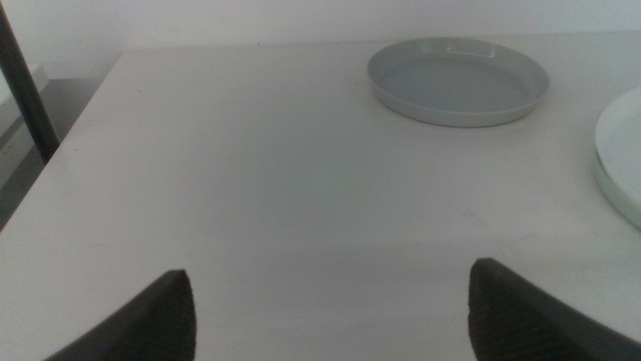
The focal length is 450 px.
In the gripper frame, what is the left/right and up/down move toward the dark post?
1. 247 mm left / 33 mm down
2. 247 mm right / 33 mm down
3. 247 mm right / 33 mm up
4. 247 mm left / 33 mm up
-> 4
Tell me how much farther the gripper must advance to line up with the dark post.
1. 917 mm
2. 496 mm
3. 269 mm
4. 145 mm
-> 3
